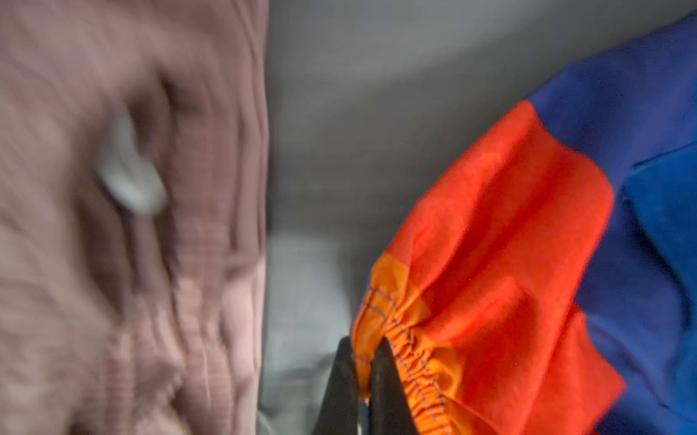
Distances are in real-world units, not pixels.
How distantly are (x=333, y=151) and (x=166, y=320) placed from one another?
0.283 ft

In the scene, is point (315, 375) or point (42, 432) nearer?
point (42, 432)

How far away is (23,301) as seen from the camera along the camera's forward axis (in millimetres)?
75

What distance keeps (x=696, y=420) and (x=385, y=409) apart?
0.163 meters

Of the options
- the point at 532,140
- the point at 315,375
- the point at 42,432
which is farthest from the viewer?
the point at 315,375

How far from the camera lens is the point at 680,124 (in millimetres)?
107

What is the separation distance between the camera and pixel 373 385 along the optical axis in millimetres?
75

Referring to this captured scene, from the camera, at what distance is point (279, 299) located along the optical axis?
0.444 feet

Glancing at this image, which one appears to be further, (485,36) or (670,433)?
(670,433)

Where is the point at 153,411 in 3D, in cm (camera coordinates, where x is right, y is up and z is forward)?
(-7.2, -6.6, 11.3)

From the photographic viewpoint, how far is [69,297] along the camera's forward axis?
0.079m

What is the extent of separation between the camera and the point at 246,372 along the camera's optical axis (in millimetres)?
131

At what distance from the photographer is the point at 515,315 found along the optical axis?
11.8 cm

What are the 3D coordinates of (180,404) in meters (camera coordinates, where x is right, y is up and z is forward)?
(-0.065, -0.067, 0.118)

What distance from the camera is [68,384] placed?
92mm

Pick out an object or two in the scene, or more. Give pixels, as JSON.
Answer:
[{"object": "salmon-pink shorts", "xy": [75, 215]}]

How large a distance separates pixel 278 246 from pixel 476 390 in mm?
101
